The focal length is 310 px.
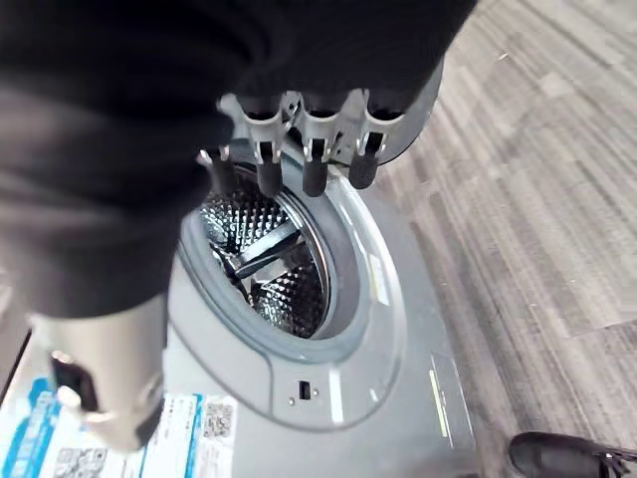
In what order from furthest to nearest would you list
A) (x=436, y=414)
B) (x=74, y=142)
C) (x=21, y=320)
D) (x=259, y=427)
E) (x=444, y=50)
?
(x=436, y=414) → (x=259, y=427) → (x=21, y=320) → (x=444, y=50) → (x=74, y=142)

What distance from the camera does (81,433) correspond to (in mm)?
197

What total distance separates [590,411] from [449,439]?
0.631ft

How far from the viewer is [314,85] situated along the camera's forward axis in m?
0.07

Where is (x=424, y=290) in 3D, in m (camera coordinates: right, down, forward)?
(0.214, 0.063, 0.589)

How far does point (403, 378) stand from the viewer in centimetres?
40.2

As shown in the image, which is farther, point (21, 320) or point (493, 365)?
point (493, 365)

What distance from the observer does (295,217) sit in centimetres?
55.2

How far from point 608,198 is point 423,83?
605 millimetres

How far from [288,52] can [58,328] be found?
2.81 inches

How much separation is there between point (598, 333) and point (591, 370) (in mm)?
54

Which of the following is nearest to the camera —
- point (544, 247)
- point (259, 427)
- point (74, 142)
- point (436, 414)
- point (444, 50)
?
point (74, 142)

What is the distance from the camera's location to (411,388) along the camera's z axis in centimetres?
40.3

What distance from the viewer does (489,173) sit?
660 millimetres

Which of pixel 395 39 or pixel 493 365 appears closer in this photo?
pixel 395 39

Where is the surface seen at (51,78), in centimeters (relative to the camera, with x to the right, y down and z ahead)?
(-3.5, -2.4, 4.1)

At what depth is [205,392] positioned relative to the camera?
0.25 m

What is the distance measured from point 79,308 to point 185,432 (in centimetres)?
21.2

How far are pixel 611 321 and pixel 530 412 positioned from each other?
0.17 m

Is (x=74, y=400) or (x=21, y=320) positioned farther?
(x=21, y=320)

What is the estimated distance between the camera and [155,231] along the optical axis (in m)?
0.06

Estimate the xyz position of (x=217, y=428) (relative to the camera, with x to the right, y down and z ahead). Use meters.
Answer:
(-0.073, 0.133, 0.243)

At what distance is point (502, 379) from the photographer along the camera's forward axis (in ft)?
1.61
